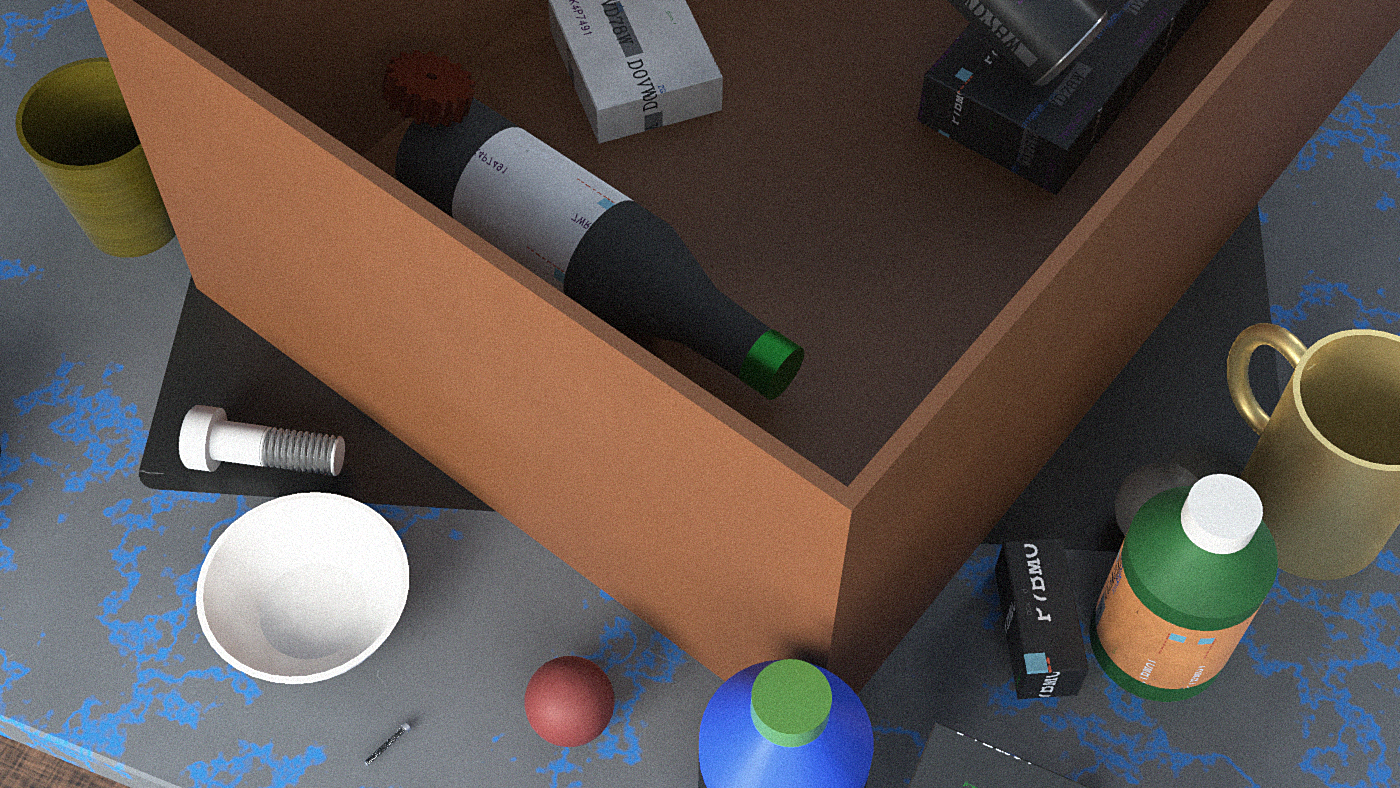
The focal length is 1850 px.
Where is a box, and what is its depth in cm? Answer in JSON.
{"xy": [1040, 619], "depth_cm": 82.7}
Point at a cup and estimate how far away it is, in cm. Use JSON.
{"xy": [93, 133], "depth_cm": 95.9}
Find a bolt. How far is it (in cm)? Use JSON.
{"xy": [254, 445], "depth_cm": 87.9}
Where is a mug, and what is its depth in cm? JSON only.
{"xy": [1308, 475], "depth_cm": 81.2}
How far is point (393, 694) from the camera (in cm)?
83.8
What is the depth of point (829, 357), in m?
0.933
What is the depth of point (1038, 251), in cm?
96.9
